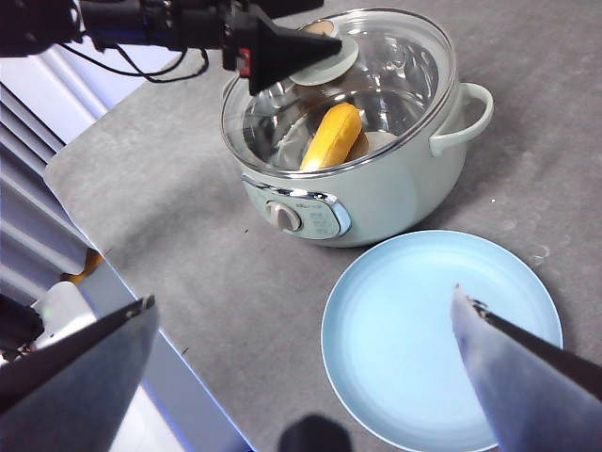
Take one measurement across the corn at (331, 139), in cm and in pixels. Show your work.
True size ≈ 4.4 cm
Opposite edges: (316, 131), (350, 149)
Size in pixels = √((350 - 316)² + (149 - 131)²) = 38 px
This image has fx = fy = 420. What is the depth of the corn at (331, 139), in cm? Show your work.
Depth = focal length × true size / size in pixels = 420 × 4.4 / 38 = 48.6 cm
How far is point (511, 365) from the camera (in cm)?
10.3
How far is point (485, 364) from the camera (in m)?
0.113
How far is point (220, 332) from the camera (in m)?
0.466
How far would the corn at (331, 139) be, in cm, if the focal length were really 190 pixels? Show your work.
Depth = focal length × true size / size in pixels = 190 × 4.4 / 38 = 22.0 cm
